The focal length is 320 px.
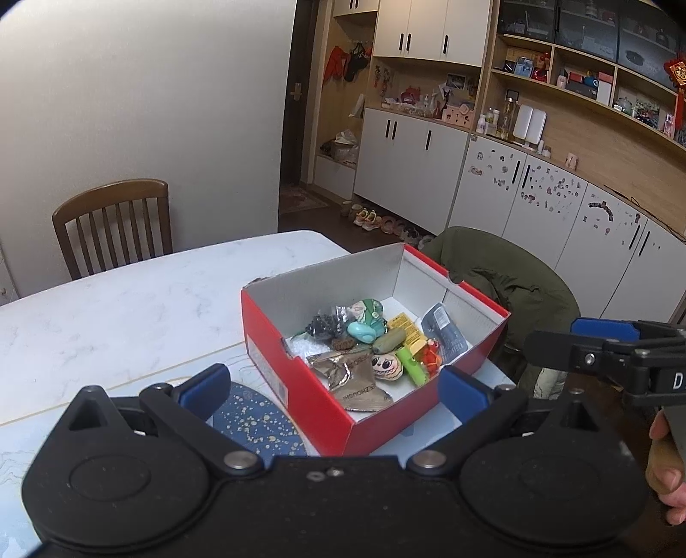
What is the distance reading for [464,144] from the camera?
1.805 m

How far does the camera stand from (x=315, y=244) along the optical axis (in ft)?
2.282

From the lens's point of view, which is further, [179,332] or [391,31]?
[391,31]

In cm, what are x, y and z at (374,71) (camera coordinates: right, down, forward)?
(31.3, -182.8, 218.0)

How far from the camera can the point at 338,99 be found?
2764 millimetres

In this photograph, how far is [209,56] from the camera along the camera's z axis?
0.884 meters

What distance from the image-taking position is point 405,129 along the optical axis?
2121 mm

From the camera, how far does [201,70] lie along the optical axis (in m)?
0.903

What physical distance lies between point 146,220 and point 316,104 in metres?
2.374

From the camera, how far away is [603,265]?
130.1 centimetres

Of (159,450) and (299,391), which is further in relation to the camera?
(299,391)

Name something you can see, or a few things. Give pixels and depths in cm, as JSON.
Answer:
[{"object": "blue speckled mat", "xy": [257, 422], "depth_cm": 33.7}]

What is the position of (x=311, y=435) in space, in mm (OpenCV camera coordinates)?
(-27, 151, 315)

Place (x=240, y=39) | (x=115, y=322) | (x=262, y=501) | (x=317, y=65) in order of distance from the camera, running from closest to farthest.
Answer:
1. (x=262, y=501)
2. (x=115, y=322)
3. (x=240, y=39)
4. (x=317, y=65)

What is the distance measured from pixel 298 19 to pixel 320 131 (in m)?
1.231

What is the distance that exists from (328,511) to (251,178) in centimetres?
143.4

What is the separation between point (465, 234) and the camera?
2.739ft

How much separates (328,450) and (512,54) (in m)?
2.395
